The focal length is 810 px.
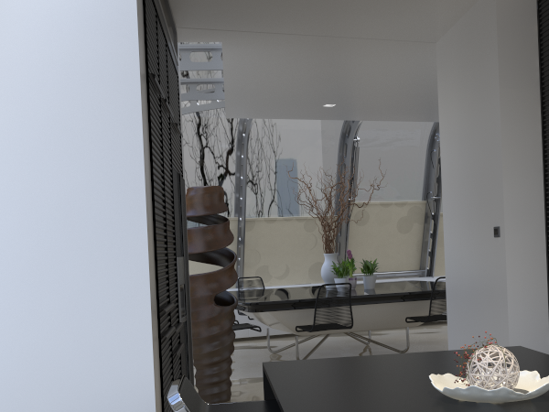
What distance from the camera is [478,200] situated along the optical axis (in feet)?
18.5

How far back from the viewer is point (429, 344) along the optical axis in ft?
32.5

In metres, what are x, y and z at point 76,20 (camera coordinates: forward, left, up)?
(3.48, 0.81, 0.76)

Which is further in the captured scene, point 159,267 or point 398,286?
point 398,286

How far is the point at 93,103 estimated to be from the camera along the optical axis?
11.4 feet

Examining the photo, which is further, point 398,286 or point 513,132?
point 398,286

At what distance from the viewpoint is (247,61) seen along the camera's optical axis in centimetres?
716

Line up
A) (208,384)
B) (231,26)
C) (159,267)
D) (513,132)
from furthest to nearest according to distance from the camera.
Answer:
1. (208,384)
2. (231,26)
3. (513,132)
4. (159,267)

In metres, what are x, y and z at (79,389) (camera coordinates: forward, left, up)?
(3.40, 0.81, -0.76)

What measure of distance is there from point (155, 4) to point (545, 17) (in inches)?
96.5

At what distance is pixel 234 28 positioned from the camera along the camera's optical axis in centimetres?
610

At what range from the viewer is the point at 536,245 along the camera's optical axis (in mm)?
5110

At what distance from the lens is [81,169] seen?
3450 millimetres

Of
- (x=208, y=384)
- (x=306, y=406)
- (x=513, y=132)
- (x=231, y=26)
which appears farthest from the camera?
(x=208, y=384)

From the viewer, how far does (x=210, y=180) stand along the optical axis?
37.6 ft

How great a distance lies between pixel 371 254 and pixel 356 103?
366 centimetres

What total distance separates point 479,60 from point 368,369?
3424 millimetres

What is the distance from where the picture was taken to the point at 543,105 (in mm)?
5119

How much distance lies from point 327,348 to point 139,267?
22.7ft

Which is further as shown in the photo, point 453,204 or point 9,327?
point 453,204

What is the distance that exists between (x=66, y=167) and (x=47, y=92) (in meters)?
0.31

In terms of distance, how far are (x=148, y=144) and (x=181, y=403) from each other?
1.55m

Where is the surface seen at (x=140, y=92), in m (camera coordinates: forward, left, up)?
(3.48, 0.56, 0.47)
